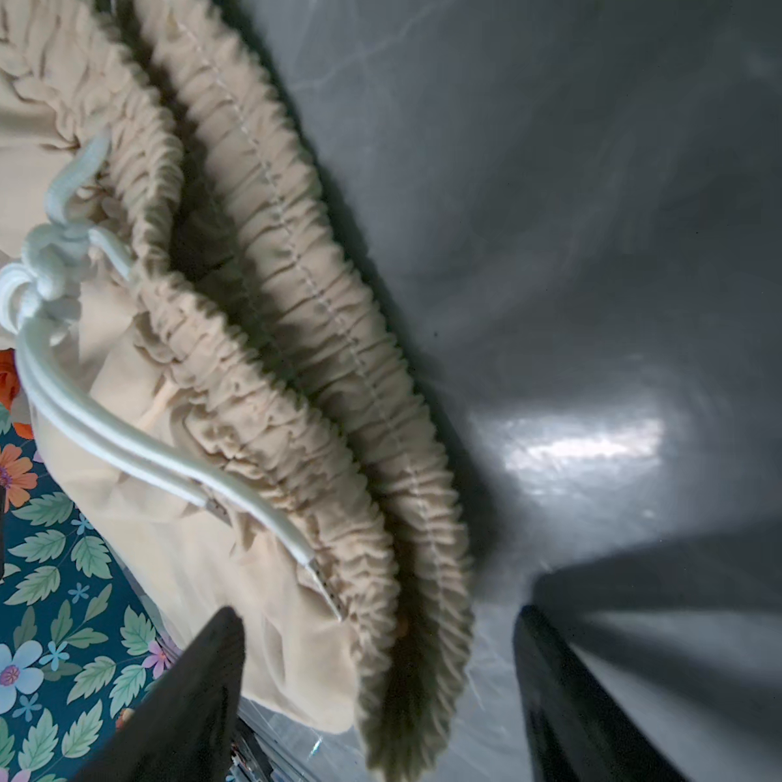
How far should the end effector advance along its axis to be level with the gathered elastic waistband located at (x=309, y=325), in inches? 0.9 inches
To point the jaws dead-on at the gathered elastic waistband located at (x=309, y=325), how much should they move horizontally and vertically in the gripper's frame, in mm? left by 12 millimeters / up by 57 millimeters
